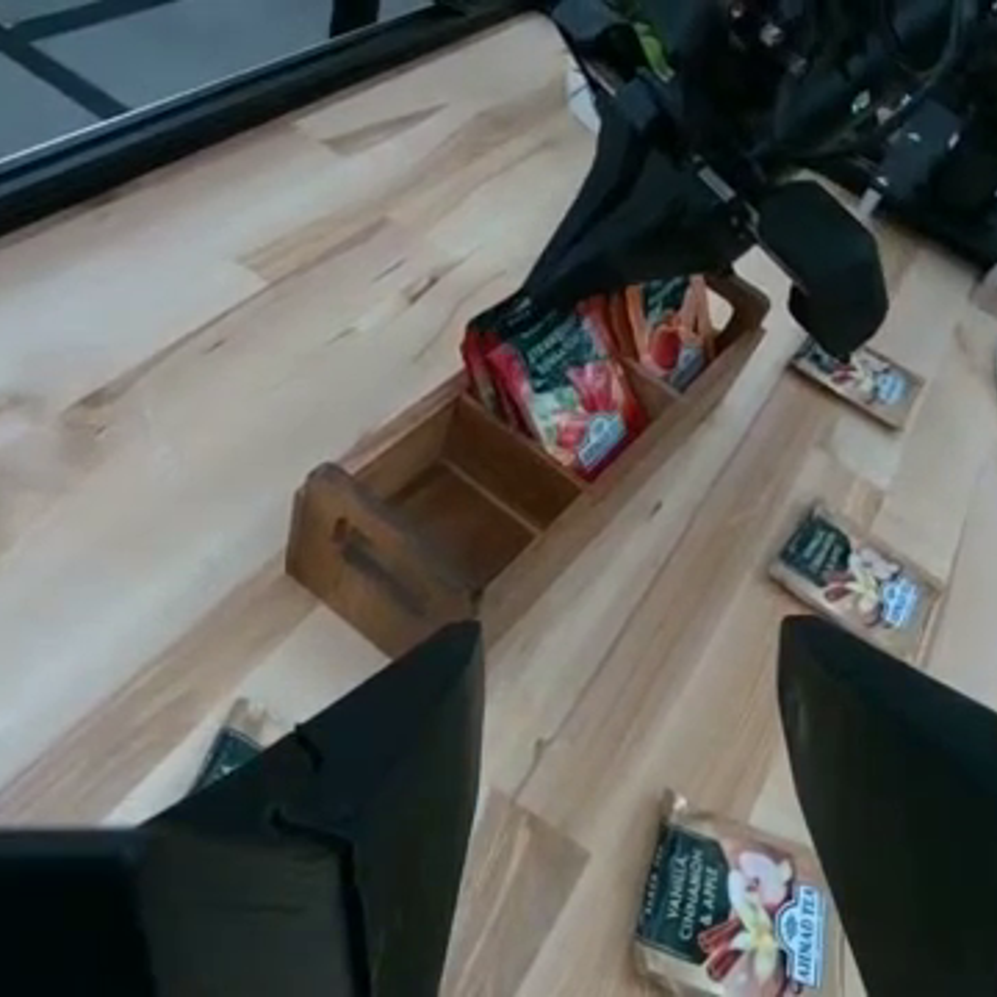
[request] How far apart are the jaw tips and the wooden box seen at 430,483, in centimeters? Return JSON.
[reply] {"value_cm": 27.1}
